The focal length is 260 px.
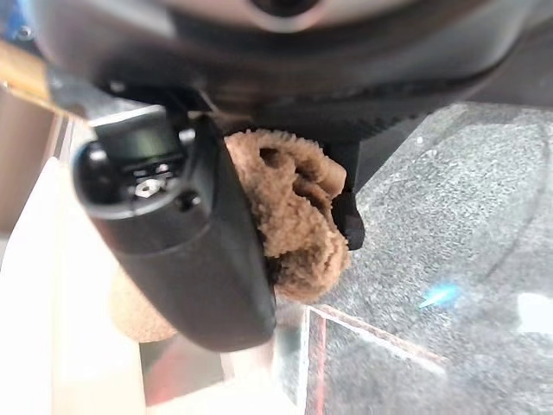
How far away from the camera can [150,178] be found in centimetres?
6.0

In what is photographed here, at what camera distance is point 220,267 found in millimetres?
68

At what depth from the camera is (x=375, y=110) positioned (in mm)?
65

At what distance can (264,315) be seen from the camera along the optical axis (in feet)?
0.29

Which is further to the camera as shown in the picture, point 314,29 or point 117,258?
point 117,258

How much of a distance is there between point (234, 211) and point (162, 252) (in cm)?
2.0

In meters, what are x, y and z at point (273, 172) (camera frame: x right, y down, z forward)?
(-0.001, -0.014, 0.083)

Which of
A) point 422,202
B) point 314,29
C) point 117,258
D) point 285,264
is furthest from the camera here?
point 422,202

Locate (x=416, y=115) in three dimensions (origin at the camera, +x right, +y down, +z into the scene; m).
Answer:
(0.036, -0.026, 0.067)

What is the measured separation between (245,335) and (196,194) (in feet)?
0.18

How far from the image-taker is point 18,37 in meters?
0.07

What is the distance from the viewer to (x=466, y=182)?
0.39 meters

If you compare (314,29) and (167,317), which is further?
(167,317)

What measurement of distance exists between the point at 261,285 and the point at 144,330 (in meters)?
0.09

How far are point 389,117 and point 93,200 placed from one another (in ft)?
0.24

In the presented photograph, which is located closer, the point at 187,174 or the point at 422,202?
the point at 187,174

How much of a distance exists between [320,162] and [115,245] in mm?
68

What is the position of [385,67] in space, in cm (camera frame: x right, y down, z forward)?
(2.3, -3.1, 5.4)

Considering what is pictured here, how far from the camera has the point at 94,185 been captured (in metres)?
0.06

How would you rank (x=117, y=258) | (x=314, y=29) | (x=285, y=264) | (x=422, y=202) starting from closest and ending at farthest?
(x=314, y=29) < (x=117, y=258) < (x=285, y=264) < (x=422, y=202)

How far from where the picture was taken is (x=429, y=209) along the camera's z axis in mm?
408

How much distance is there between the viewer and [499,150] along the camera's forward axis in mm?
374

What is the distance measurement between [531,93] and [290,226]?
0.557 ft
